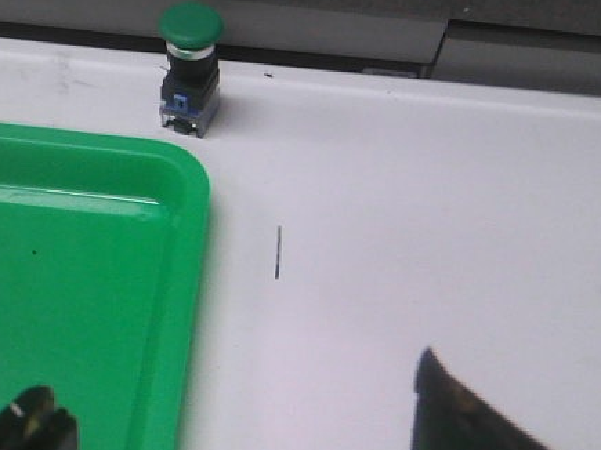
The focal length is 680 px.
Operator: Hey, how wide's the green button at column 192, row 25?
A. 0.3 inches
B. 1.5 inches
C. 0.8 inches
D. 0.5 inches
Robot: B
